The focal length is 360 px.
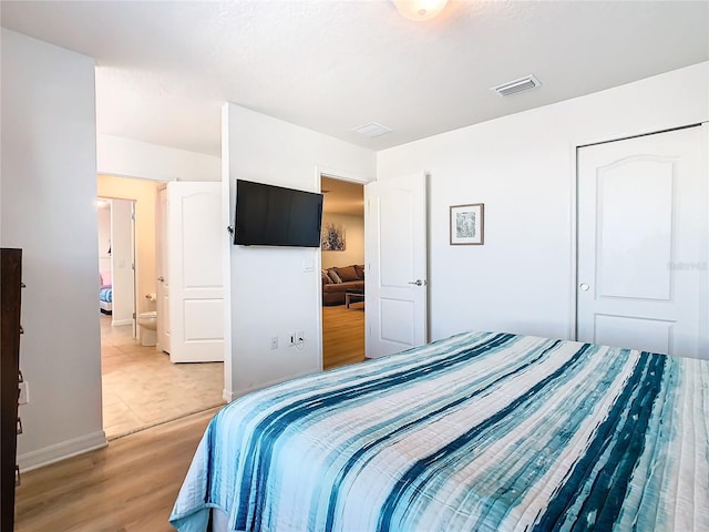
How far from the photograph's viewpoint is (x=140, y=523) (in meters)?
1.59

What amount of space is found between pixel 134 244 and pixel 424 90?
4436 millimetres

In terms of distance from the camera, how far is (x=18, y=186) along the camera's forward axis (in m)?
1.96

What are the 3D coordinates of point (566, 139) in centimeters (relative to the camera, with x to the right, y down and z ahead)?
(169, -101, 288)

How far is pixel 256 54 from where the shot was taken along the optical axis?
2.19 meters

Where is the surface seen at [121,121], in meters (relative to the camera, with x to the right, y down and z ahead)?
(-2.08, -1.29, 3.23)

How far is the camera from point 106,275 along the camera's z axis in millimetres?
8227

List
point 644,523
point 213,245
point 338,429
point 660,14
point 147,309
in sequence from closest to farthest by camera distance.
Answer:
1. point 644,523
2. point 338,429
3. point 660,14
4. point 213,245
5. point 147,309

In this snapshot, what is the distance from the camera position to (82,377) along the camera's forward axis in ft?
7.18

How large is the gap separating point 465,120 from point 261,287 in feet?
7.72

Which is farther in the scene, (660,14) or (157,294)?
(157,294)

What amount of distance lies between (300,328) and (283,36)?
7.73 ft

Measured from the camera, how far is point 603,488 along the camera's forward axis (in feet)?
2.60

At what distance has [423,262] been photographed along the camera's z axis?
365cm

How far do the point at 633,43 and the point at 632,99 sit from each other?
2.06 ft

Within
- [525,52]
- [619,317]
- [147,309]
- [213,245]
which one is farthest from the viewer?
[147,309]

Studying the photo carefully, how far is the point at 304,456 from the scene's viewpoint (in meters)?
0.99

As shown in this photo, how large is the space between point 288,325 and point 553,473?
2705mm

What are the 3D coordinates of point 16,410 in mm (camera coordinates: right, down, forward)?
(-1213, 518, 1300)

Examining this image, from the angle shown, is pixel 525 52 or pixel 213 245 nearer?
pixel 525 52

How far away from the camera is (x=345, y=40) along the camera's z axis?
6.69ft

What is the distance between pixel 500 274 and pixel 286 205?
6.59ft
